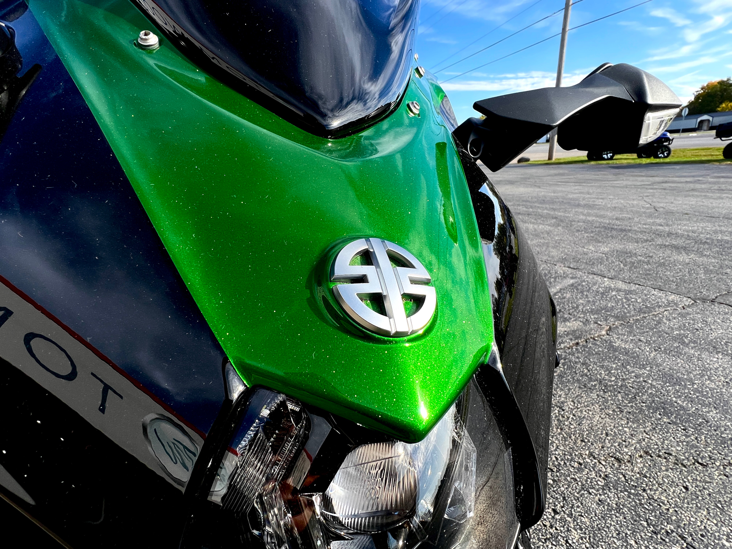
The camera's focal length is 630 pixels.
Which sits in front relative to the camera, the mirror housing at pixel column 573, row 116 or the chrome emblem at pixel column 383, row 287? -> chrome emblem
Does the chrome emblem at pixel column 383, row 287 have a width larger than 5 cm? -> Yes
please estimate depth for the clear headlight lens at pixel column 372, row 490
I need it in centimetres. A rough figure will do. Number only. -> 37
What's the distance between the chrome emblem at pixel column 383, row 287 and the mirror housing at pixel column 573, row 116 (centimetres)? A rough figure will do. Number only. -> 39
